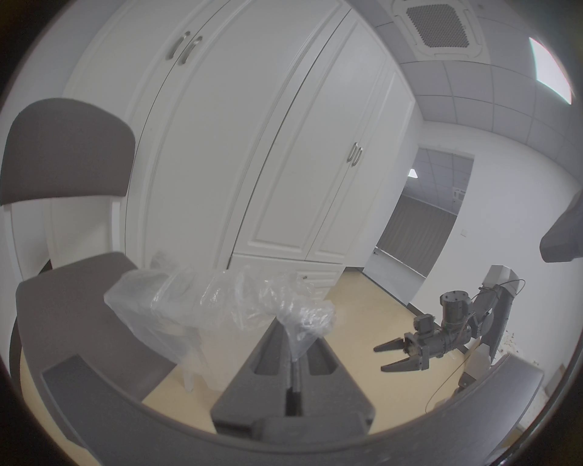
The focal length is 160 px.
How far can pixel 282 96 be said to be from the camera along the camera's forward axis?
0.43 m

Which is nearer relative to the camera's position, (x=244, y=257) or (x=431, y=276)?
(x=244, y=257)

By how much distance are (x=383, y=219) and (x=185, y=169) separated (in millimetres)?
2518

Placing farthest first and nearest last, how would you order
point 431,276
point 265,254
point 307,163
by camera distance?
point 431,276 > point 265,254 > point 307,163

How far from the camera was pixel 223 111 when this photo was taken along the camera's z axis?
0.38 m

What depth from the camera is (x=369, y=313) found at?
1.39 metres

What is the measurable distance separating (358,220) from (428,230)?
6.29 metres

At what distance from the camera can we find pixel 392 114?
689 millimetres

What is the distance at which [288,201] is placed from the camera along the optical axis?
631 millimetres

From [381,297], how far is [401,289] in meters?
1.05

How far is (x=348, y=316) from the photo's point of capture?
123.9 centimetres

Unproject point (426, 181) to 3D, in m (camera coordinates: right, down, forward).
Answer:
(3.895, -1.514, 3.508)

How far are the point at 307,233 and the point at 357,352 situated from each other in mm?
898

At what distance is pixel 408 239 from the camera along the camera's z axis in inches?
217.15

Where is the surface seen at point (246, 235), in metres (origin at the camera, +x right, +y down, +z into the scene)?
(-0.177, 0.006, 0.601)

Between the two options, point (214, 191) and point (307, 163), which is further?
point (307, 163)

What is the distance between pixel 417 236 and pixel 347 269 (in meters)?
5.08

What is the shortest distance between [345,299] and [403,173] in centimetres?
203.2

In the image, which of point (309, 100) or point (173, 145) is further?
point (309, 100)

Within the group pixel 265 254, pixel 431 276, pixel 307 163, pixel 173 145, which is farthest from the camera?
pixel 431 276

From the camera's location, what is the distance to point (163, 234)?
43.7 centimetres

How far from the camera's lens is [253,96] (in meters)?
0.39

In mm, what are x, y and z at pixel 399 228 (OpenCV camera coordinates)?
(4599, -205, 5843)
